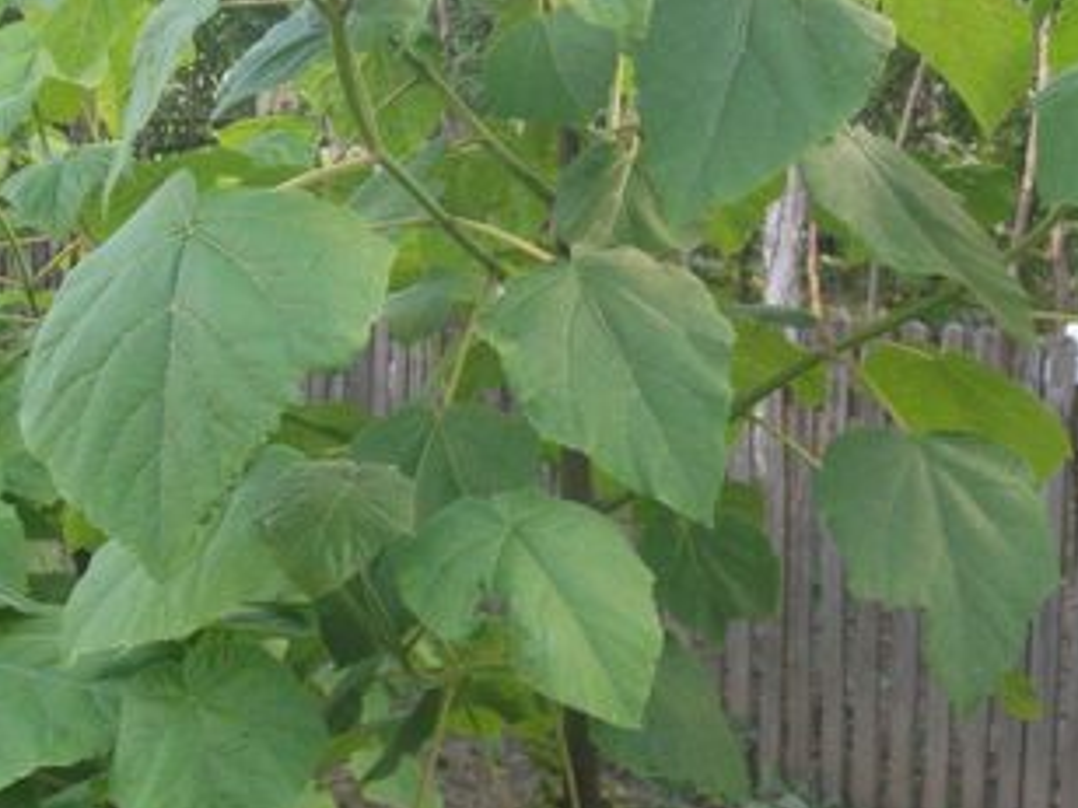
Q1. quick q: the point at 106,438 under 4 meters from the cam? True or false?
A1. true

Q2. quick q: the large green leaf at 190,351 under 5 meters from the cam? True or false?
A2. true

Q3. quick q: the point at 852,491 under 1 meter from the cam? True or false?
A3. false

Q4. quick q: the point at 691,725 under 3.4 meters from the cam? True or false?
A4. true

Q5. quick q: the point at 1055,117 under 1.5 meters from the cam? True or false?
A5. false

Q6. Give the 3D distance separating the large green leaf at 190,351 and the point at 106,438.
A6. 0.096 meters

